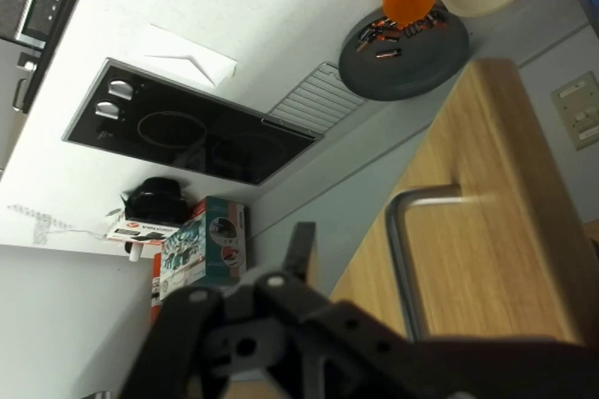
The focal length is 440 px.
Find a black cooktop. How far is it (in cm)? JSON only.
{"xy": [149, 119], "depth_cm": 96.0}
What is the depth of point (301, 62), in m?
0.871
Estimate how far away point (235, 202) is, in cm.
134.0
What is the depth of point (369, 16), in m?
0.790
